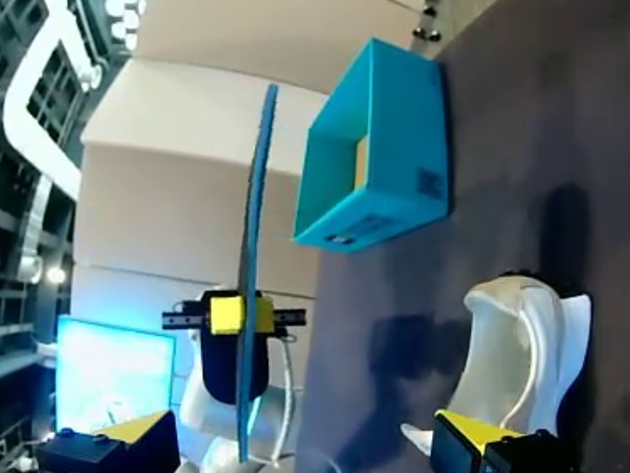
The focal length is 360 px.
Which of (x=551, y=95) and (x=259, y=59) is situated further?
(x=259, y=59)

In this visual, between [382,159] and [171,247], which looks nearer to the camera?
[382,159]

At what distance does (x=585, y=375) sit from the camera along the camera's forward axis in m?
0.236

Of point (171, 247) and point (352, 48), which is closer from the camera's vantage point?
point (171, 247)

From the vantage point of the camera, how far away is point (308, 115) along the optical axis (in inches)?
82.82

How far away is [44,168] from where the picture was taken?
4.047 m

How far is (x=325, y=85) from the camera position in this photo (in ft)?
7.397

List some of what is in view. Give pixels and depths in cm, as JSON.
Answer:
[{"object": "shoe", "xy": [532, 353], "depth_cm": 22.2}]

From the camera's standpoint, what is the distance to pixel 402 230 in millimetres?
605

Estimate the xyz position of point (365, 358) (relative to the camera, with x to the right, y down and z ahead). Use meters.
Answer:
(0.100, 0.236, 0.657)

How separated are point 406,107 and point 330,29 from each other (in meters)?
1.933

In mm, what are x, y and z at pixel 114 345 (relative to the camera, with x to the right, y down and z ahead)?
(-1000, 511, 1501)

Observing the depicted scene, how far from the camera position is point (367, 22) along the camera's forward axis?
81.92 inches

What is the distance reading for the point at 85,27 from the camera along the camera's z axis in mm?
4246

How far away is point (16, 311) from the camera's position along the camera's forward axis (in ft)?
14.944

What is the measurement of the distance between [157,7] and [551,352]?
8.051ft

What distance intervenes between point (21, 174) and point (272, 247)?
5145mm

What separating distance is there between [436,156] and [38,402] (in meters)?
7.143
